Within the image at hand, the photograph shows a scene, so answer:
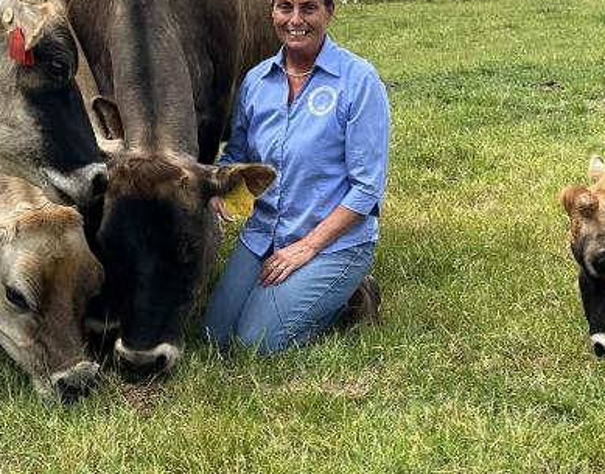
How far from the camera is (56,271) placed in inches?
200

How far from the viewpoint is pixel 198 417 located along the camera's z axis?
462 centimetres

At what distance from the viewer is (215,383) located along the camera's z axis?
16.6 ft

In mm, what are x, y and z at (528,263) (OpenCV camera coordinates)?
(1332, 155, 6969)

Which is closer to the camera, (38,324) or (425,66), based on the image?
(38,324)

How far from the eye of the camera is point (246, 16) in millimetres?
7215

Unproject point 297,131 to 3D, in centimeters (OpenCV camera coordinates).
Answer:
(-2, -53, 578)

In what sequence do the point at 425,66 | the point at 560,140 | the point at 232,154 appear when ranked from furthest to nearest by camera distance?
the point at 425,66
the point at 560,140
the point at 232,154

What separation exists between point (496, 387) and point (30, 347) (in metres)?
2.04

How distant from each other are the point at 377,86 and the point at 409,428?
196 centimetres

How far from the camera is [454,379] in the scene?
5.14m

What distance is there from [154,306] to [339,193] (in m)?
1.23

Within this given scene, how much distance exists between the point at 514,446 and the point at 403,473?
0.46 metres

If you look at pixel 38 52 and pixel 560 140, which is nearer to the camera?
pixel 38 52

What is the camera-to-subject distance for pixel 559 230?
302 inches

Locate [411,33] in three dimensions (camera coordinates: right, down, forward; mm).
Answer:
(2097, -3928, 22455)

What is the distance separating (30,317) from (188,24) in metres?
1.90

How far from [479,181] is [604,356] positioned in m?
4.01

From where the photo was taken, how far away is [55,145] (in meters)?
5.07

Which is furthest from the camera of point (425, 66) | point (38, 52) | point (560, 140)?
point (425, 66)

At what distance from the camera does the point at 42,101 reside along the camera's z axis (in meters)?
5.08

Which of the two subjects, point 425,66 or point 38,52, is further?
point 425,66

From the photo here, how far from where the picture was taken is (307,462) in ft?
13.9
